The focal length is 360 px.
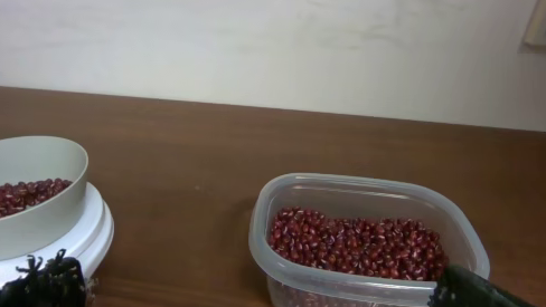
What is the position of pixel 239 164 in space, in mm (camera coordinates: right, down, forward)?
(-43, 14, 466)

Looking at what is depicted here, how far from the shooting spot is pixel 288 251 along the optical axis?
0.923ft

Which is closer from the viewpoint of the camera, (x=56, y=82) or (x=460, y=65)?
(x=460, y=65)

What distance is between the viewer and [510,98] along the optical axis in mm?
595

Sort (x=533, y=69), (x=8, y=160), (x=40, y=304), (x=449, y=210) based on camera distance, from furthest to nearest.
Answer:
(x=533, y=69)
(x=8, y=160)
(x=449, y=210)
(x=40, y=304)

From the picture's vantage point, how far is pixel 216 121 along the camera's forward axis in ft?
1.87

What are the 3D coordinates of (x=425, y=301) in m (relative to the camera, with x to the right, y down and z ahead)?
(0.091, 0.089, 0.221)

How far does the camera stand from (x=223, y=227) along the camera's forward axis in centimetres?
36.4

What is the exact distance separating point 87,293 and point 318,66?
0.45 meters

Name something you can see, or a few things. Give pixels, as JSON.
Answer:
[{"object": "clear plastic tub", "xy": [367, 238]}]

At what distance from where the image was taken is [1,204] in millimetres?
292

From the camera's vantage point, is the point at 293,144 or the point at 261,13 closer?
the point at 293,144

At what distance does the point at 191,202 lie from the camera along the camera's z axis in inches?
15.51

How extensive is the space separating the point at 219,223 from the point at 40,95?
0.46m

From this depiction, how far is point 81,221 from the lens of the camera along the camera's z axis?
299mm

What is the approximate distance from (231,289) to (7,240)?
166 millimetres

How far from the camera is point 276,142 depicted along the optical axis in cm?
52.3

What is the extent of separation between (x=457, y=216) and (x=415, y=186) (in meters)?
0.04
